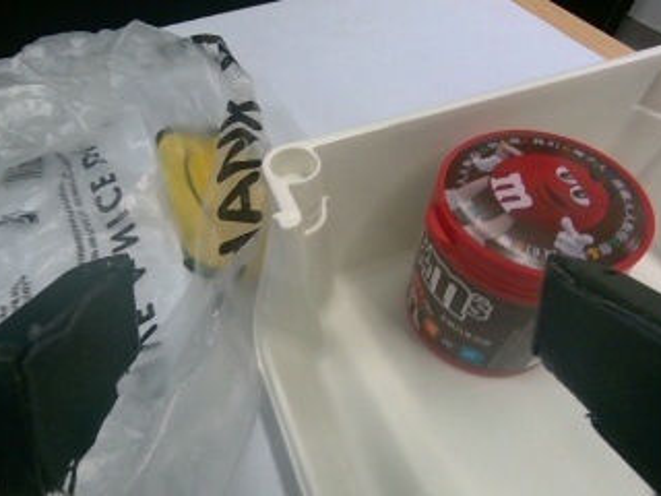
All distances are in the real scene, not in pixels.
Can you estimate how far the point at 294,193 is from the point at 585,174? Round it.
Answer:
4 inches
From where this photo was taken, how far away is the point at 585,174? Round it.
Answer:
6 inches
Ranking the point at 622,391 and the point at 267,48 by distance from the camera, which comes out farther?
Answer:
the point at 267,48
